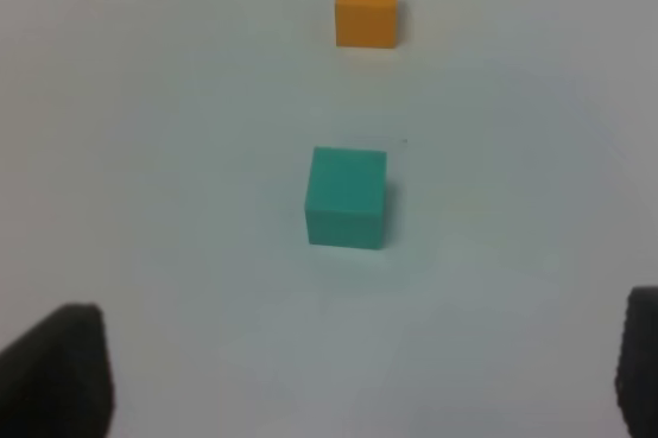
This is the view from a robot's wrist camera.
1. Project the fingertip-to-orange cube @ (367, 4) vector onto the approach axis: how long is it? Answer in centimetres. Digits only.
35.9
2. would 50cm of forward travel leave the gripper short of the teal cube @ (346, 197)
Return a boolean.
false
3. Is the teal cube @ (346, 197) on the gripper's line, within 3.5cm? Return a boolean.
false
4. Looking at the image, how far left or right of the fingertips is the orange cube @ (367, 4)? Answer in centimetres. Digits only. Positive means right.
2.1
